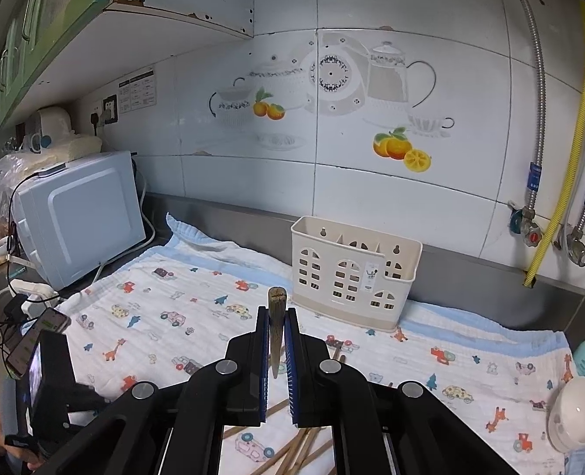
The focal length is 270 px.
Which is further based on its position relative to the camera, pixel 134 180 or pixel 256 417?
pixel 134 180

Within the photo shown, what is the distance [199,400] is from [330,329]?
1.242 ft

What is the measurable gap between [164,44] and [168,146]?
0.896 ft

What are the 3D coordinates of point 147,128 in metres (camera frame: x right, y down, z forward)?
(-0.374, -0.291, 0.588)

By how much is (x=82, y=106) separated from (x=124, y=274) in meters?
0.706

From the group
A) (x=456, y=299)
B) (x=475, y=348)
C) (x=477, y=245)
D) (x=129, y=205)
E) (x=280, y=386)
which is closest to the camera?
(x=280, y=386)

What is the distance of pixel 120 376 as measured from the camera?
11.34 inches

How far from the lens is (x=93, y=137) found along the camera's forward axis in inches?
23.23

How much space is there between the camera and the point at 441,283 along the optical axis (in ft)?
1.415

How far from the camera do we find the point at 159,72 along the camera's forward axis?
0.501 m

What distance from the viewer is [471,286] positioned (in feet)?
1.336

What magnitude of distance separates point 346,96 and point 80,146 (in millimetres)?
699

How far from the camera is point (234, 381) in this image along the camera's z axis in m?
0.069

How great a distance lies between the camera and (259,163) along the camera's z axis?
1.683 ft

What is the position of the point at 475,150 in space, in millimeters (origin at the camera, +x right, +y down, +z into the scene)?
(297, -141, 343)

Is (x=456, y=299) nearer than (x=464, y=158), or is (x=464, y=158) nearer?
(x=464, y=158)

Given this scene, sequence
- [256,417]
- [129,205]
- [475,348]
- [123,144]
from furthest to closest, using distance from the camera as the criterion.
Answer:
[123,144], [129,205], [475,348], [256,417]

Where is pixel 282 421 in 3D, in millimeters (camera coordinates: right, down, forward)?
(-8, 218, 265)

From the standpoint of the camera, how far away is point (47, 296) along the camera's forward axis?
36.1 centimetres

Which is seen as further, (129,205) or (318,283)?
(129,205)

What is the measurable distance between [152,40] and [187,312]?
0.487 meters

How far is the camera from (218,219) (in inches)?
22.87

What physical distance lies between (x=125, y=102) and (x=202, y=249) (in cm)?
48.9
